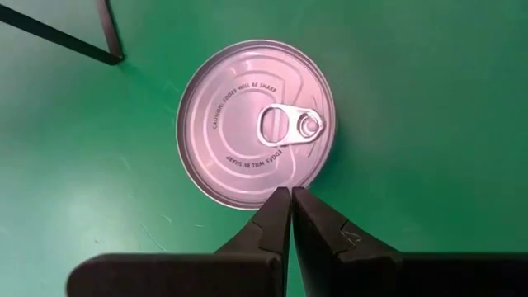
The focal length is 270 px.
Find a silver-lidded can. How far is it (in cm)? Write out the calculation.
Position in the image: (256, 123)
Edges: (180, 155), (329, 88)
Span in the image = sqrt((329 - 180)**2 + (155 - 88)**2) = 163 px
True span ~ 7.6 cm
Distance from the camera = focal length * true span / span in the image = 270 * 7.6 / 163 = 12.6 cm
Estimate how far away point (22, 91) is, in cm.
24.4
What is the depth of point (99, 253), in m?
0.21
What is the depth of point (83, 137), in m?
0.22
